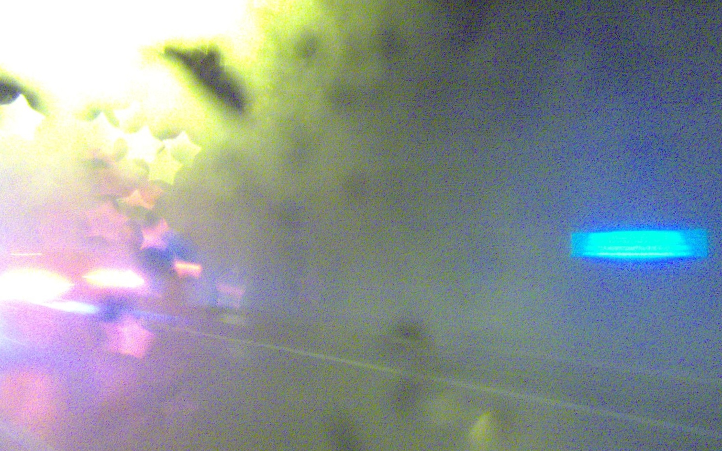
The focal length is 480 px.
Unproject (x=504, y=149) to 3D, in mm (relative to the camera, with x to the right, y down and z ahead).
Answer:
(1901, -982, 6553)

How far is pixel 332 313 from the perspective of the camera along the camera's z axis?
809cm

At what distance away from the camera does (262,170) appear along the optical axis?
9464mm

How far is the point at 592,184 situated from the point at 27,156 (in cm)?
1735

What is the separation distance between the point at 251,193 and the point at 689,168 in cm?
724

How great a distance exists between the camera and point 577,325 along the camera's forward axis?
5844 millimetres

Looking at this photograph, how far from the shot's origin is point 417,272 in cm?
722

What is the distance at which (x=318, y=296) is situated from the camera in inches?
328

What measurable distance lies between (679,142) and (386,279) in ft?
13.5

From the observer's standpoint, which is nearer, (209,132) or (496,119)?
(496,119)

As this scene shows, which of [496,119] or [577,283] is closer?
[577,283]

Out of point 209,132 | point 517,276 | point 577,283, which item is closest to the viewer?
point 577,283

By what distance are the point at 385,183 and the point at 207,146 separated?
15.4ft

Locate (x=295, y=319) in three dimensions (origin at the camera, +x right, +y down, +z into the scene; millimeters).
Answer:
(-1179, 1641, 8493)

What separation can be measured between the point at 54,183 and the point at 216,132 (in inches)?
371

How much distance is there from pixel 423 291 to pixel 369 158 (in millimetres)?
2273

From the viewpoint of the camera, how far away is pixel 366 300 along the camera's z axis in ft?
25.4

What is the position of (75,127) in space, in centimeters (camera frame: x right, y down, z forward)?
(-760, -254, 1227)

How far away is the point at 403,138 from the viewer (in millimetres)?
7434

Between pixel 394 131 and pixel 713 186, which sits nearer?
pixel 713 186

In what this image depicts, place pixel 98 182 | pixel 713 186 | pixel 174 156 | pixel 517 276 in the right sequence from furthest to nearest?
pixel 98 182
pixel 174 156
pixel 517 276
pixel 713 186

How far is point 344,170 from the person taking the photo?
8.21 meters

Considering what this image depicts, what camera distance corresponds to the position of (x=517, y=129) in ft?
21.2
